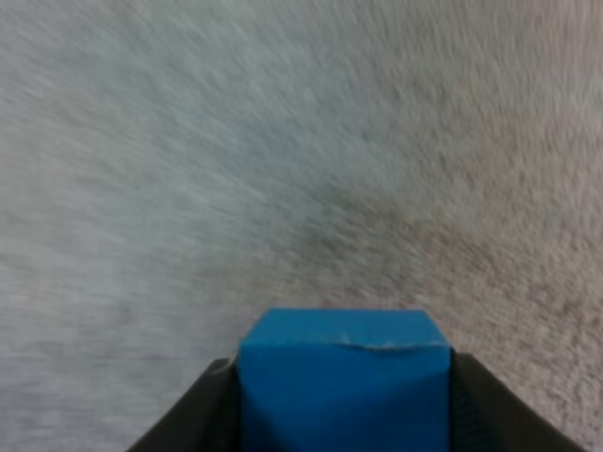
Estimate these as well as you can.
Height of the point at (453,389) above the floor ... 10.9 cm
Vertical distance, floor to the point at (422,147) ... 0.0 cm
